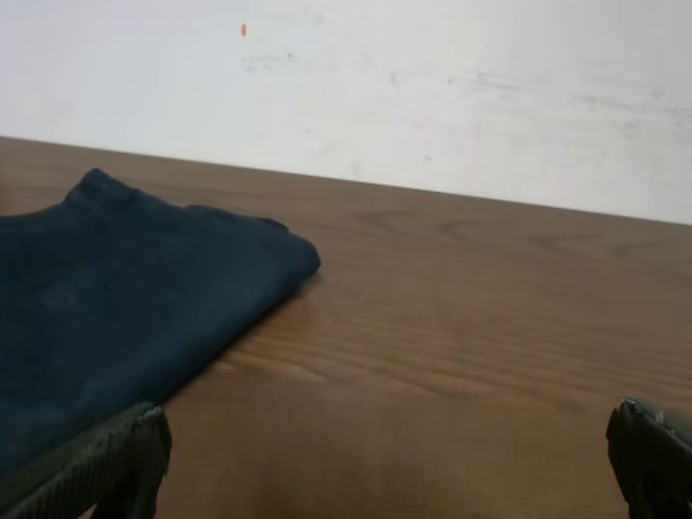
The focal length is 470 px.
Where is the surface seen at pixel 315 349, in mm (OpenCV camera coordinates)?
(-22, 67, 351)

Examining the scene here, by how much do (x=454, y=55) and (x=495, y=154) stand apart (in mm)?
129

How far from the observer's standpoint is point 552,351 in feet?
1.184

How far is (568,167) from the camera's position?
0.564 meters

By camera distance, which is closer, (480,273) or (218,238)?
(218,238)

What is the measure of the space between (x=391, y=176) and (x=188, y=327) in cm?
37.0

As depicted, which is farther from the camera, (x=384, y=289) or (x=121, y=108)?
(x=121, y=108)

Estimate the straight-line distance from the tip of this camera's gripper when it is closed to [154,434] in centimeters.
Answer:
4.6

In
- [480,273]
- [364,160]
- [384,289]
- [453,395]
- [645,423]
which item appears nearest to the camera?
[645,423]

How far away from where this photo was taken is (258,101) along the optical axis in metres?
0.588

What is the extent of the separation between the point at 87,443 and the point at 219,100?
576 mm

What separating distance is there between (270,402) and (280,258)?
0.114m

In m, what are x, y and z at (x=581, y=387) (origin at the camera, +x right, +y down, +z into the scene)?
(0.174, 0.094, 0.329)

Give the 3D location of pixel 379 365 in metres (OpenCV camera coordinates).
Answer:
(0.025, 0.077, 0.340)

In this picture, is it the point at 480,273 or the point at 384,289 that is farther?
the point at 480,273

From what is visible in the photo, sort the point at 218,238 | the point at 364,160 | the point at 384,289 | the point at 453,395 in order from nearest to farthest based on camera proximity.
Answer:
the point at 453,395 → the point at 218,238 → the point at 384,289 → the point at 364,160

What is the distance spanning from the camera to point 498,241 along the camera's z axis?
511 millimetres

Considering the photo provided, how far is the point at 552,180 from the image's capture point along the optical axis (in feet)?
1.890

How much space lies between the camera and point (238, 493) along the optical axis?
10.00 inches

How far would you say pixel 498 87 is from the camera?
53.2cm

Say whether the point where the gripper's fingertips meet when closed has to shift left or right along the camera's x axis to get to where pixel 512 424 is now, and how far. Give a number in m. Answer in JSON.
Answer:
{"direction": "right", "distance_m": 0.102}

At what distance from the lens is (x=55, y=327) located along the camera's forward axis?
1.009 feet

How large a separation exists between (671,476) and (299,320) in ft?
1.050

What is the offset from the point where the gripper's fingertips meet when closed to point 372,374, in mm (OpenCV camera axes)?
(11, 47, 237)

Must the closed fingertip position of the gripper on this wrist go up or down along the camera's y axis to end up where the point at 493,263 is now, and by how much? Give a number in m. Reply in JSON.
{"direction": "up", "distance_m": 0.030}

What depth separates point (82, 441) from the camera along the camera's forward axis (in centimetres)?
7.8

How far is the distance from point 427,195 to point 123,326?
15.84 inches
